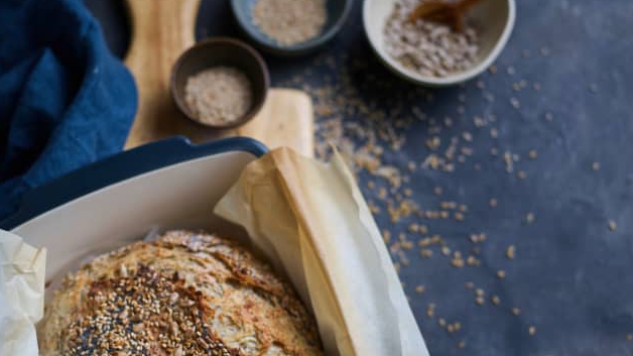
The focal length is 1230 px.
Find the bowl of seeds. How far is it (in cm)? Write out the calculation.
Position in the image: (220, 83)
Opposite edges: (171, 87), (269, 79)
Apparent size = sqrt((269 - 171)**2 + (87 - 79)**2) = 98 px
Real size ~ 7.6 cm
Distance = focal length * real size / apparent size = 1230 * 7.6 / 98 = 95.4 cm
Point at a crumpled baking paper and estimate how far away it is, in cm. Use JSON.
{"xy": [363, 351], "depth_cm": 78.8}
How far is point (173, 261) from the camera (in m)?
0.83
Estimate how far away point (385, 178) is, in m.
1.00
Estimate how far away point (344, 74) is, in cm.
102.4
